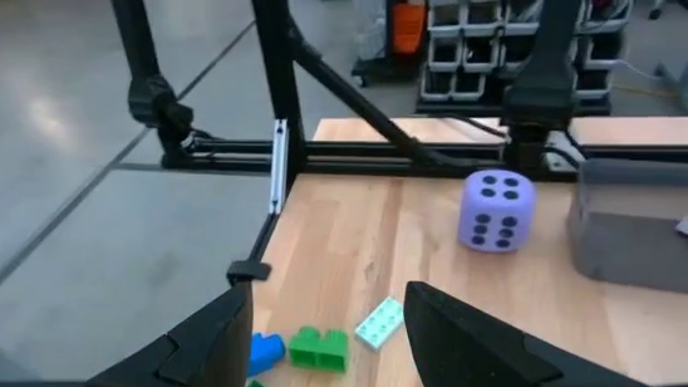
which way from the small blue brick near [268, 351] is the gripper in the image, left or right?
Right
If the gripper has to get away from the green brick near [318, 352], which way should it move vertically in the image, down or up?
Up
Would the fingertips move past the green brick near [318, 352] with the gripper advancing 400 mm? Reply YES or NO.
YES
